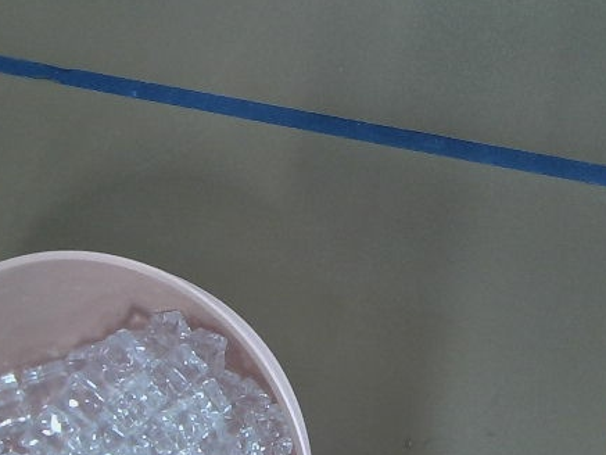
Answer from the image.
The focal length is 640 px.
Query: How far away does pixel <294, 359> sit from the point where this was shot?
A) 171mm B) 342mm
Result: B
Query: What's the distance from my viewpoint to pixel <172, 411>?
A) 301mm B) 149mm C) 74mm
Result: A
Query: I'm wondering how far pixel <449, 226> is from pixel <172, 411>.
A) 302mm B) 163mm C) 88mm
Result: B
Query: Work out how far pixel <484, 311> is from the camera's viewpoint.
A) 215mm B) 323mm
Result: B
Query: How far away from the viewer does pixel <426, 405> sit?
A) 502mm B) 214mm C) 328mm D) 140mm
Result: C
